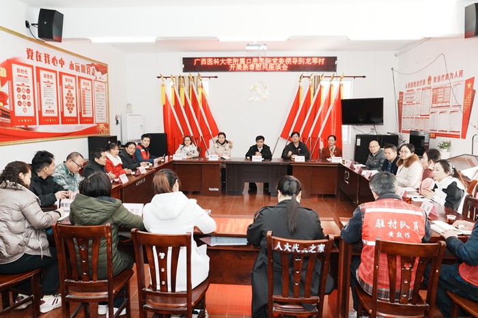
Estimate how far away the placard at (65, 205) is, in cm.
342.0
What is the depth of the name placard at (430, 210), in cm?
342.1
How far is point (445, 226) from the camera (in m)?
2.960
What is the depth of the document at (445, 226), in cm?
297.3
